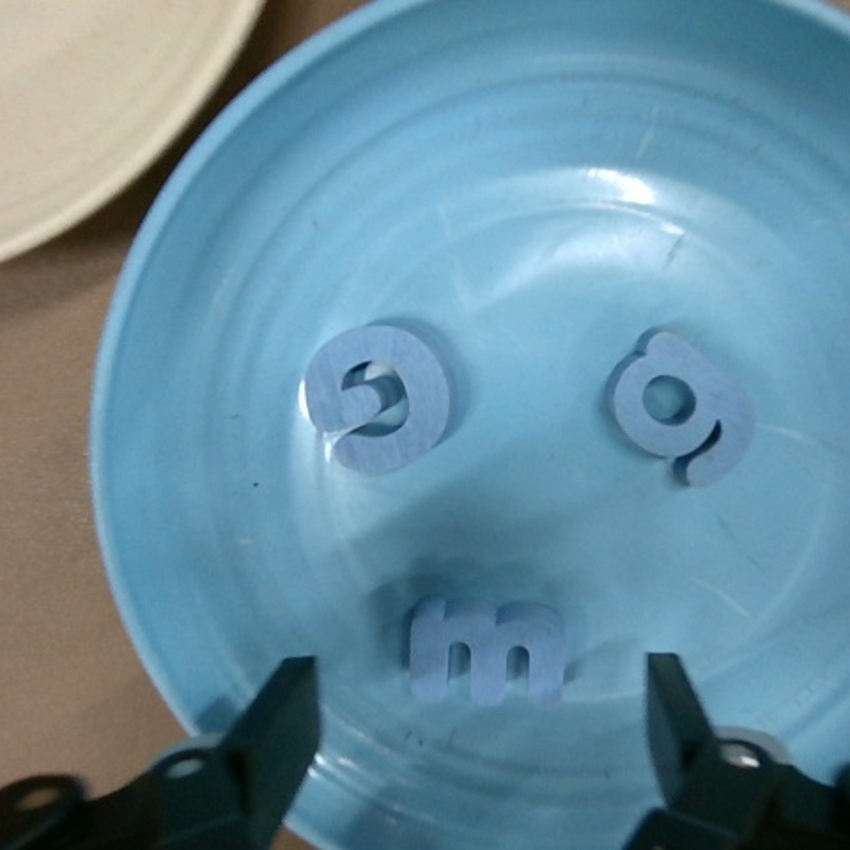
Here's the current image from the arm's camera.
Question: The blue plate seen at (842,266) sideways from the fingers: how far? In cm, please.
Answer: Around 7.9 centimeters to the right.

